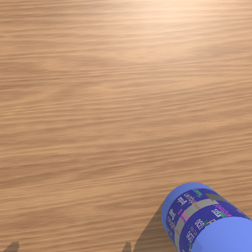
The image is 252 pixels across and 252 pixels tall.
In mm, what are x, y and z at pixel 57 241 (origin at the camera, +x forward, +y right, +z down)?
(242, -46, 76)

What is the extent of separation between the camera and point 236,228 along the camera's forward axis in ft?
0.56

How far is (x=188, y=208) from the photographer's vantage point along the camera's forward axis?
8.24 inches

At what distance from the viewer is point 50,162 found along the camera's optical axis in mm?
236

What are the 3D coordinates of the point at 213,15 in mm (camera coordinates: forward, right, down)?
(238, 57, -72)

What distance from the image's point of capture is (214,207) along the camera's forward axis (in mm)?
197

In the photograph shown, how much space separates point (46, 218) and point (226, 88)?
147 millimetres

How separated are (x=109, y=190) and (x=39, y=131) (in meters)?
0.06

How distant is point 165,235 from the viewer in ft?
0.82

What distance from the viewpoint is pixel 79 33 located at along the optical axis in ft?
0.75

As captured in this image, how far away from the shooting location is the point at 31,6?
8.83 inches

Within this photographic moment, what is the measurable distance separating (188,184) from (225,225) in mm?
71

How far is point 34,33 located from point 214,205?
0.485 ft

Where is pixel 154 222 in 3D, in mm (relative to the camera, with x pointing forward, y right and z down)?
(248, 19, 65)

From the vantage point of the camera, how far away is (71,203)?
24.0cm

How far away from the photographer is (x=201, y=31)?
238 millimetres
